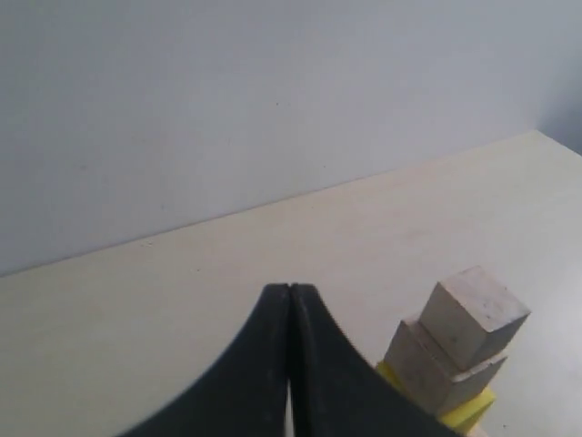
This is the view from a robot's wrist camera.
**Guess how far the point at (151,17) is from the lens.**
424 millimetres

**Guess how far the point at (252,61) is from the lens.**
508 millimetres

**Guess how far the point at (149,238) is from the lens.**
588 millimetres

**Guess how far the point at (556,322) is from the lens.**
554 millimetres

